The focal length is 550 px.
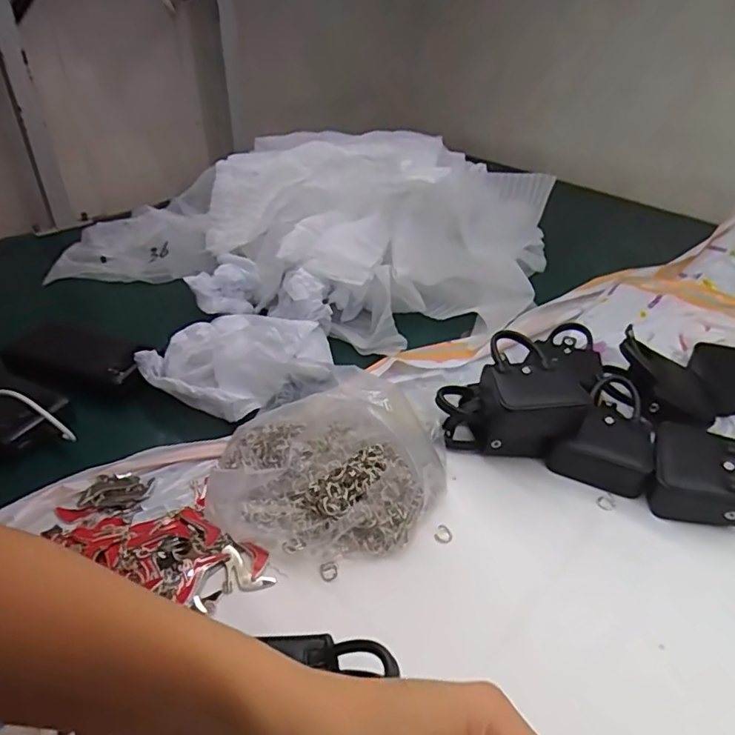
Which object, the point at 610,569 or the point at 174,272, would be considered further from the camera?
the point at 174,272

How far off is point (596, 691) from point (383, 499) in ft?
0.579

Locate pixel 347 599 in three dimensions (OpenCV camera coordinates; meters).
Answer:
(-0.014, 0.157, 0.375)

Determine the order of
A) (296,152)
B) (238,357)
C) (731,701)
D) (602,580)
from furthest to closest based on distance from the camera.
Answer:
(296,152) → (238,357) → (602,580) → (731,701)

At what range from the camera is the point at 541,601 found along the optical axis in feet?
1.226

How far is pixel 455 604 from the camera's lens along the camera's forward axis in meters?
0.372

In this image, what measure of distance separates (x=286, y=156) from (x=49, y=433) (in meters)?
0.465

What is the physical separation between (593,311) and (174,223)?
0.581 meters

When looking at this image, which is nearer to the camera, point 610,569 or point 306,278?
point 610,569

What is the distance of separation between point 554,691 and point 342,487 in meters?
0.188

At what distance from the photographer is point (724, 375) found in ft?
1.771

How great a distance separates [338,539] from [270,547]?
5.0cm

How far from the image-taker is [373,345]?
597mm

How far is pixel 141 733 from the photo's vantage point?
23.4cm

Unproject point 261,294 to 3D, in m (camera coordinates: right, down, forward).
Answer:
(-0.125, -0.086, 0.648)

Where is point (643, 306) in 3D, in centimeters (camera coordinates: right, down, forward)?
(32.5, -7.2, 65.0)

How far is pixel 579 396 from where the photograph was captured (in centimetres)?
43.7

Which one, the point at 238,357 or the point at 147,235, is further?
the point at 147,235

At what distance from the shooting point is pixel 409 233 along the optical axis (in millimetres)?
635

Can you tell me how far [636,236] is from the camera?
1.028 metres

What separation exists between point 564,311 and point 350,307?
26.3 centimetres

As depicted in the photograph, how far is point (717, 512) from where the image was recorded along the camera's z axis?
1.336 feet

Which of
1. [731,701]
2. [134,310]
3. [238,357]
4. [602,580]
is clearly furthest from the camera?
[134,310]
